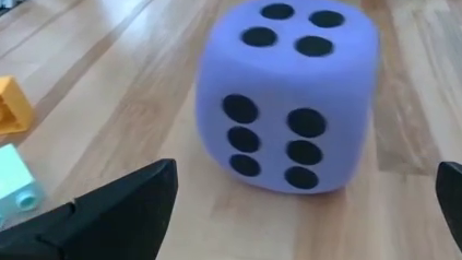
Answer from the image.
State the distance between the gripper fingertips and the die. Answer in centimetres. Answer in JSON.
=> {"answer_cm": 4.4}
